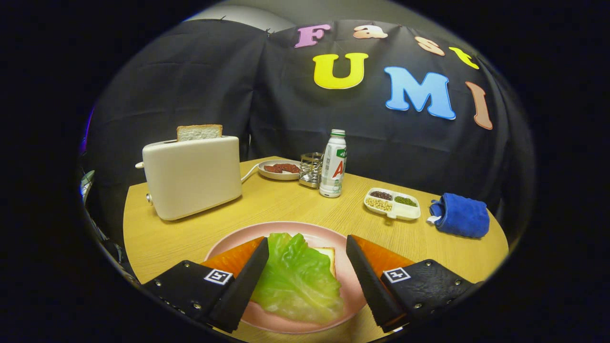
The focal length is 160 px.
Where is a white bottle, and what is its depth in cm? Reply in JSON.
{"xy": [333, 164], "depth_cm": 39.7}
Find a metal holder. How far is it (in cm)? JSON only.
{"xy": [311, 169], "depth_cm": 47.6}
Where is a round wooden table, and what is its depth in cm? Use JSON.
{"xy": [429, 247], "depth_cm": 20.3}
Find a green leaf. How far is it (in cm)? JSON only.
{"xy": [297, 279], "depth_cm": 12.2}
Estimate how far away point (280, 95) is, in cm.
81.1
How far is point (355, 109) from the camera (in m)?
0.66
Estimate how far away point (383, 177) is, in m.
0.68
